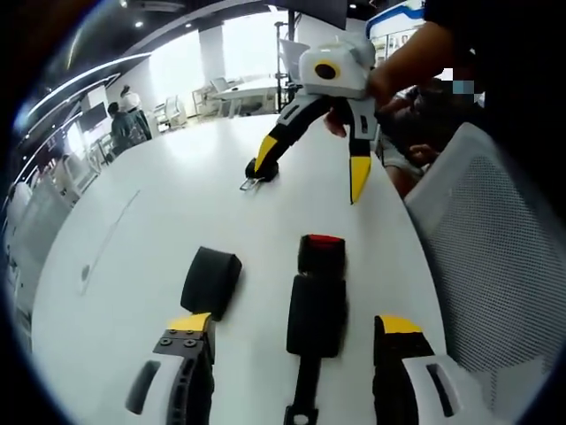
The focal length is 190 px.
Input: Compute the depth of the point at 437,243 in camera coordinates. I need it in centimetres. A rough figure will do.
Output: It's about 21 cm away.
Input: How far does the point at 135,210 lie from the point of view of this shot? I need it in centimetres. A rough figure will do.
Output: 30 cm from the camera.
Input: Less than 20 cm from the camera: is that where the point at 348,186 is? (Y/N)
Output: N
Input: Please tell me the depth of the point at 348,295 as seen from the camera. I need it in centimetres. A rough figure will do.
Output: The point at 348,295 sits about 18 cm away.
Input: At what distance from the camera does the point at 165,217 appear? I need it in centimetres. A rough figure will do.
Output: It's roughly 27 cm from the lens.
